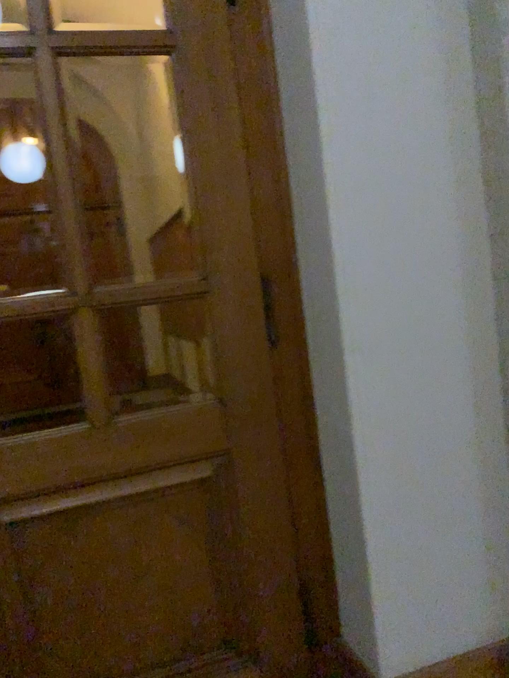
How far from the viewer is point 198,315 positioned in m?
1.68

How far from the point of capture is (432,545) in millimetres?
1681

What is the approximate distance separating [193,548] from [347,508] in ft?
1.57

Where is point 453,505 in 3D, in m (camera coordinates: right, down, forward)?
(0.60, 0.52, 1.70)

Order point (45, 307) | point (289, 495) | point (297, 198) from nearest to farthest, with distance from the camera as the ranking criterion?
1. point (45, 307)
2. point (297, 198)
3. point (289, 495)

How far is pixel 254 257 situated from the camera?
1738 millimetres

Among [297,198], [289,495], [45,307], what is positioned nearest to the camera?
[45,307]

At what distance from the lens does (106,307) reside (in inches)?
63.3

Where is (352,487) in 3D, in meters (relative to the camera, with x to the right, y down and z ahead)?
(0.28, 0.44, 1.60)

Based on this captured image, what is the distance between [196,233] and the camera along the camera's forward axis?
65.6 inches

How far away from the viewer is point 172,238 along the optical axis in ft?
5.46

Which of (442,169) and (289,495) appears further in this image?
(289,495)

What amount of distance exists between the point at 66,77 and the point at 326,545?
5.18ft

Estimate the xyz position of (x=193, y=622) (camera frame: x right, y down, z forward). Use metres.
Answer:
(-0.18, 0.88, 1.72)

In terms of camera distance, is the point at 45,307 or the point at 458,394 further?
the point at 458,394

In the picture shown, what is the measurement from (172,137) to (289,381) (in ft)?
2.66

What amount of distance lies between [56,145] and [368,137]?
85 cm

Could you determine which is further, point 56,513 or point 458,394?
point 458,394

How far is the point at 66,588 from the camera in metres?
1.60

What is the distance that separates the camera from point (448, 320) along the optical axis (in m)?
1.66

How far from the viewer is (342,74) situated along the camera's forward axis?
1521 mm

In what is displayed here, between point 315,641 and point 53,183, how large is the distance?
1622 mm

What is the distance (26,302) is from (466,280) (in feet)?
4.09
